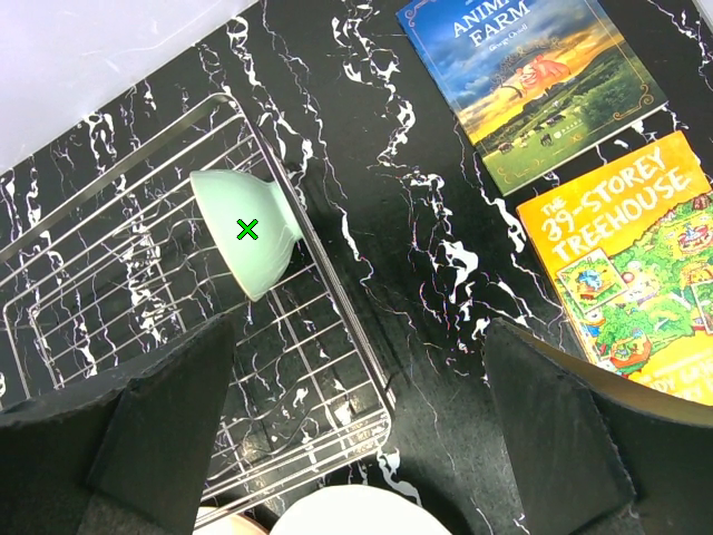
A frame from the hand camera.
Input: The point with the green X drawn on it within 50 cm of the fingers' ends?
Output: Yes
